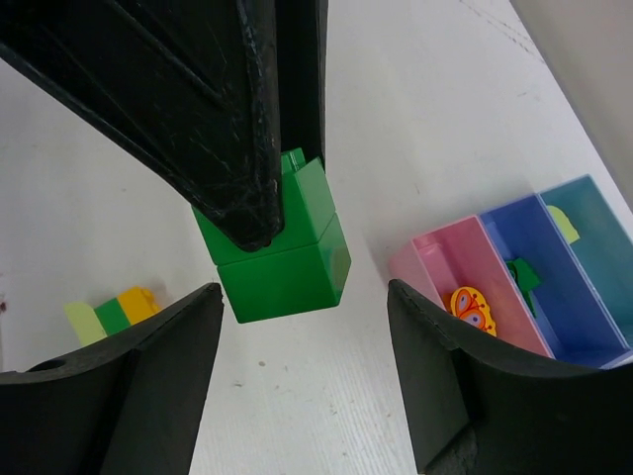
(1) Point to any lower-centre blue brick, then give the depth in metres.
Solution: not visible
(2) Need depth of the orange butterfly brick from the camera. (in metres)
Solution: 0.370
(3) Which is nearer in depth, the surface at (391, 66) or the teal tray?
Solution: teal tray
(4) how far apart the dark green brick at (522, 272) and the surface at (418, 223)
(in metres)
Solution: 0.118
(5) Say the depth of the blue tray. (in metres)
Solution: 0.385
